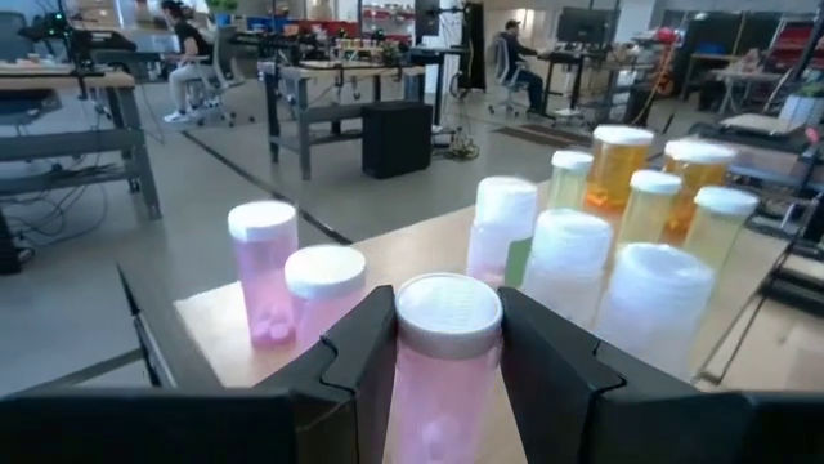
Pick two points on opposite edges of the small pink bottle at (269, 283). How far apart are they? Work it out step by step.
Actual span ≈ 6.4 cm
Endpoints: (259, 201), (277, 344)
Apparent span = √((277 - 259)² + (344 - 201)²) = 144 px
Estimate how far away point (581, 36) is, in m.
4.594
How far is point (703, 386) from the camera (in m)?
0.375
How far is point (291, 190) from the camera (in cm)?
293.9
